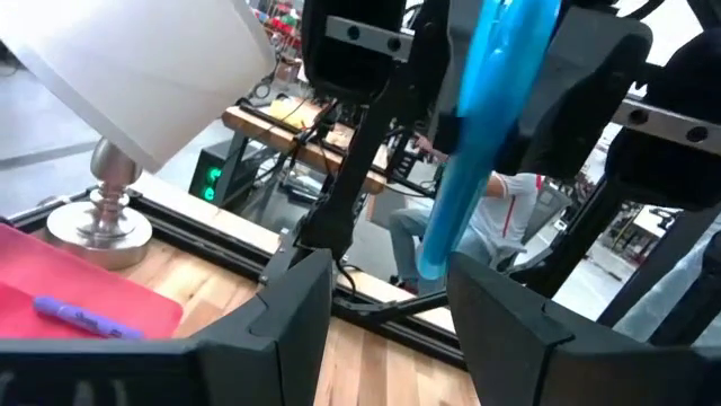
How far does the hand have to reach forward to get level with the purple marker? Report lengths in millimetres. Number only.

235

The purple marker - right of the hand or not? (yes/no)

No.

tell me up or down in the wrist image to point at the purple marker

down

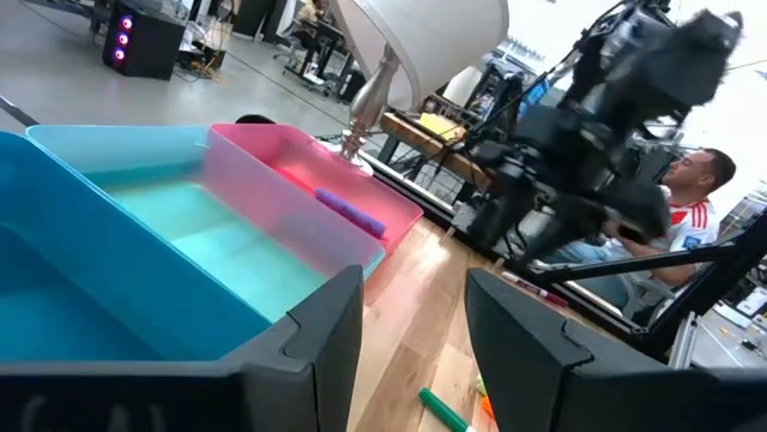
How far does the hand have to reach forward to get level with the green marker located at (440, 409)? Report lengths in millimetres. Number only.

153

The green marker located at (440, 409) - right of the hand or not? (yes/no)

Yes.

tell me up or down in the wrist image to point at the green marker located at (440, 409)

down

